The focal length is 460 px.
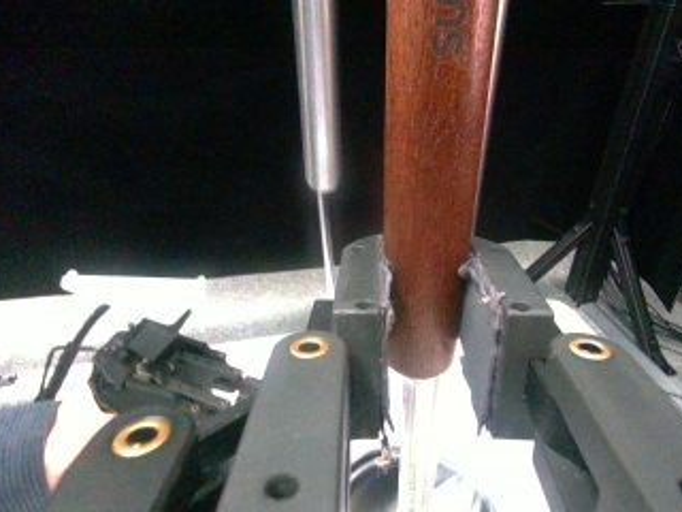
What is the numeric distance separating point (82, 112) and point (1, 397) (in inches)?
30.25

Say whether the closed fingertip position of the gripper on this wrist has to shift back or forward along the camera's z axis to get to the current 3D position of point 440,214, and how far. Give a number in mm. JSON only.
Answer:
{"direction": "back", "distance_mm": 26}

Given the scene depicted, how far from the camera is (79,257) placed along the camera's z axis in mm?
1277

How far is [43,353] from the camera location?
54.16 inches

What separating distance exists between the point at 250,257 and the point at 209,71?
52.0 cm

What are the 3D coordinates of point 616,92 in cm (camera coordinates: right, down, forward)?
(78.4, -46.3, 124.9)

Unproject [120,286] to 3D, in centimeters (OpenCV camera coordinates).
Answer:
(-14.9, 2.1, 32.6)

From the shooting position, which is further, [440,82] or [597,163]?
[597,163]

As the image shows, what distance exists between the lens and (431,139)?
8.1 cm

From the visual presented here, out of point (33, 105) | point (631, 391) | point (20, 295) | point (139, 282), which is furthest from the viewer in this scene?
point (20, 295)

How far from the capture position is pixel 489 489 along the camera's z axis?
0.356 m

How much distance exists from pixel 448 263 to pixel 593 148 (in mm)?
1492

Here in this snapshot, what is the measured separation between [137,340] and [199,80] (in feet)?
2.909

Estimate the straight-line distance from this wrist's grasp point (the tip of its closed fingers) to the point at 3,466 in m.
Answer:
0.348

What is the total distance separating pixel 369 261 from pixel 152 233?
1281 millimetres

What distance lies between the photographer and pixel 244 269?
1.389 meters

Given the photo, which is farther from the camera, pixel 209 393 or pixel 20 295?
pixel 20 295

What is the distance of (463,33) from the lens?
7.3 centimetres

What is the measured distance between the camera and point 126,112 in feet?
3.552

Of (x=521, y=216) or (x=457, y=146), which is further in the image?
(x=521, y=216)

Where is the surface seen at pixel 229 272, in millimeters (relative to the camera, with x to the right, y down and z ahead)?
(-323, 46, 1386)

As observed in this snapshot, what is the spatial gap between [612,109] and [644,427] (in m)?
1.502

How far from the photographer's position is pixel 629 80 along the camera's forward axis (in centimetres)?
112.9

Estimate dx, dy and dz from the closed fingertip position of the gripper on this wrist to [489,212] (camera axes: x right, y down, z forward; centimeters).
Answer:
(44.8, -14.3, 130.7)

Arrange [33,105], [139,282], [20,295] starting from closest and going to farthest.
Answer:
1. [139,282]
2. [33,105]
3. [20,295]

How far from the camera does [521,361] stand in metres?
0.075

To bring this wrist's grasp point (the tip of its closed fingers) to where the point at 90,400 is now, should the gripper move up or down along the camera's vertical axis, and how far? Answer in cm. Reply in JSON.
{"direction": "down", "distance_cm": 9.7}
